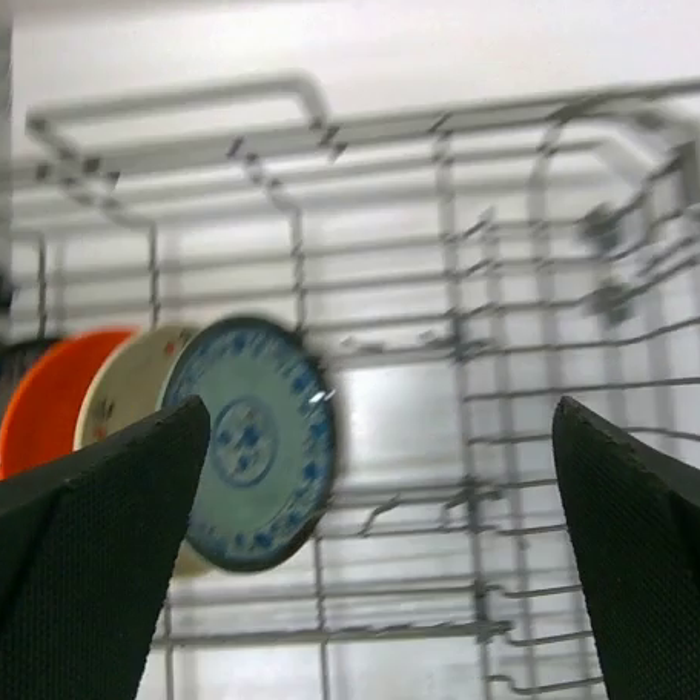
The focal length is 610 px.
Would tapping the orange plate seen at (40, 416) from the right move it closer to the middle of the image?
no
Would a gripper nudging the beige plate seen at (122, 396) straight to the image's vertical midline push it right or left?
right
